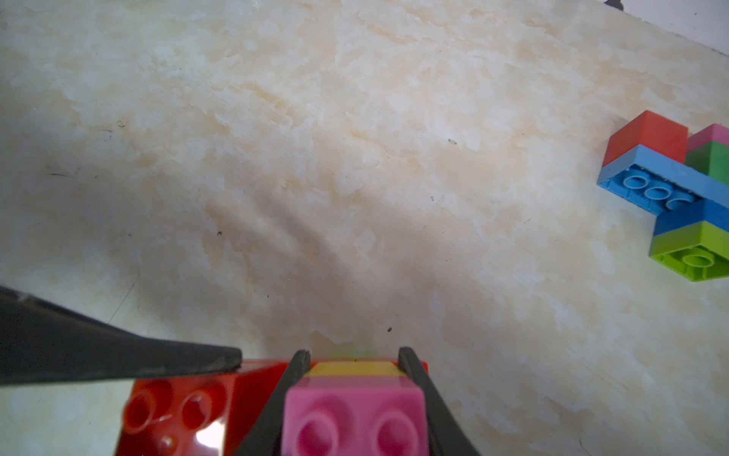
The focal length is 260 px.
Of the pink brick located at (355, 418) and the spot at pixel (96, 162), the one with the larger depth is the spot at pixel (96, 162).
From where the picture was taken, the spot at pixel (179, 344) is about 6.9 cm away.
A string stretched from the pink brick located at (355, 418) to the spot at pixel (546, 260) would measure 20.0 cm.
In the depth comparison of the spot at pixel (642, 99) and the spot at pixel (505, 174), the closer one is the spot at pixel (505, 174).
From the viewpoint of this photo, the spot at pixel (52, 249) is 18.5 cm away.
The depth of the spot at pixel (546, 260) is 19.2 cm.
